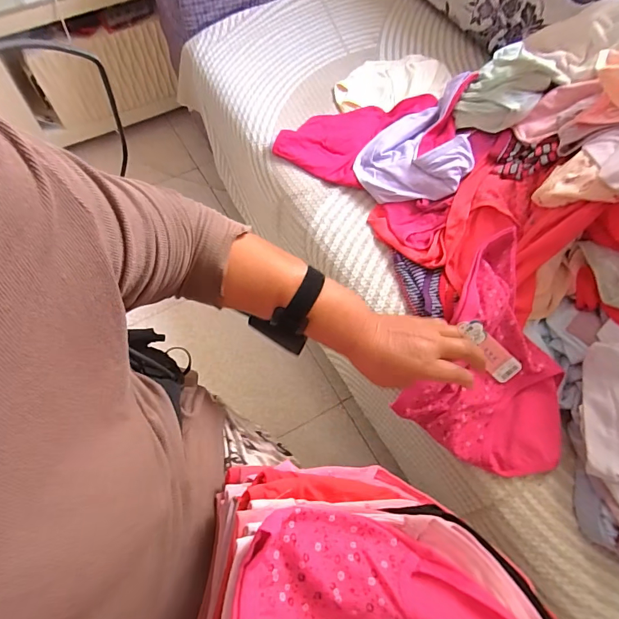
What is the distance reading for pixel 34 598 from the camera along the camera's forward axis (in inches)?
7.50

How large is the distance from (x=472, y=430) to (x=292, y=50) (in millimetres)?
777

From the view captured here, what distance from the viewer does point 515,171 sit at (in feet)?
1.915

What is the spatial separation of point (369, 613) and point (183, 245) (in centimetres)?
29.1

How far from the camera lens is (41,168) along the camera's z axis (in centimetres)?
19.8

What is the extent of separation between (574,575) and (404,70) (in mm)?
808

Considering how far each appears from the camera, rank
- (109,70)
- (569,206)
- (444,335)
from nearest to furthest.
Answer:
(444,335) → (569,206) → (109,70)

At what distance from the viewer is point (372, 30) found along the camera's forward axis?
0.866 meters

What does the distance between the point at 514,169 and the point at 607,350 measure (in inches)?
10.67

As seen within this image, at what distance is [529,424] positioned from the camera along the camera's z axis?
476 millimetres

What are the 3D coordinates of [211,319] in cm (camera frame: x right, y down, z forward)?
(-23.7, 2.5, 96.6)

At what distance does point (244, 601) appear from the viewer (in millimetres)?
252

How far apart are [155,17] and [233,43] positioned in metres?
0.337

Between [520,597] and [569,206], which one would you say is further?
[569,206]

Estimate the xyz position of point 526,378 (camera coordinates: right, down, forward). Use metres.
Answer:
(0.252, 0.081, 0.493)

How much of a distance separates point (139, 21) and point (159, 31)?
1.97 inches

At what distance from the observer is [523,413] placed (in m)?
0.484

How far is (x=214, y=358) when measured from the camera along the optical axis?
3.035 feet

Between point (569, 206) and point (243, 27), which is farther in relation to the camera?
point (243, 27)

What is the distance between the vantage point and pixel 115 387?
26.8 cm

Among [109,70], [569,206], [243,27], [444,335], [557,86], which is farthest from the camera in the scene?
[109,70]

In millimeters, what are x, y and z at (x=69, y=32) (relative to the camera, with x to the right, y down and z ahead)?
(-577, -664, 955)

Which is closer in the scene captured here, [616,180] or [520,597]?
[520,597]
